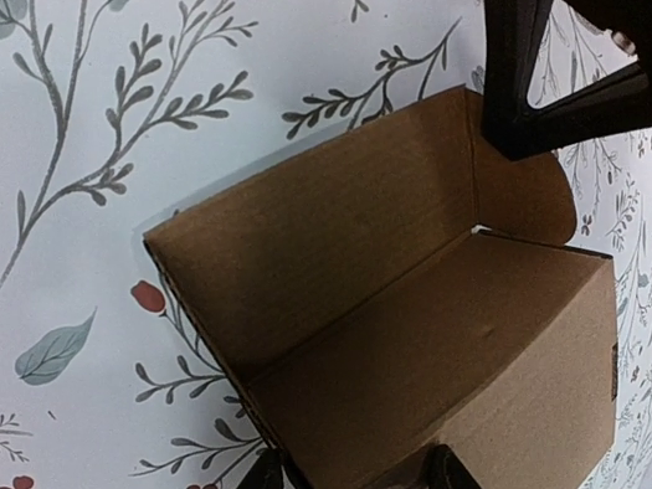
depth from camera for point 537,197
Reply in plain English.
Roughly 13.1 centimeters.

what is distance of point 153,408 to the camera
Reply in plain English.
Around 11.6 centimeters.

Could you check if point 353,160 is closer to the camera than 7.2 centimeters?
no

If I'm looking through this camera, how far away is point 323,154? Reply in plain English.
Roughly 12.1 centimeters from the viewpoint.

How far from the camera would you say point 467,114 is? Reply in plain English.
About 13.9 centimeters from the camera.

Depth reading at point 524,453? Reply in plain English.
About 10.8 centimeters from the camera.

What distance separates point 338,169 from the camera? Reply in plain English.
Maybe 12.4 centimeters.

